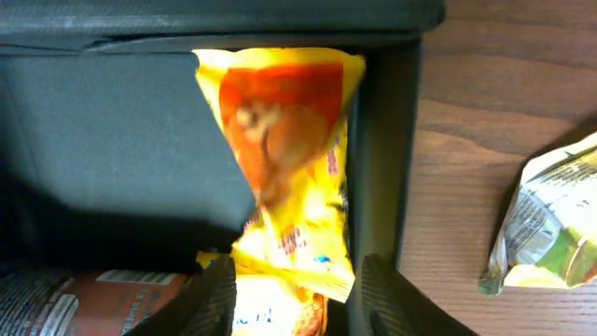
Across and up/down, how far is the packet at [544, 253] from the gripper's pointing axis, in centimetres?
The gripper should go 11.7cm right and 2.5cm down.
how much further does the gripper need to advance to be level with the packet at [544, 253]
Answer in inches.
1.6in more.
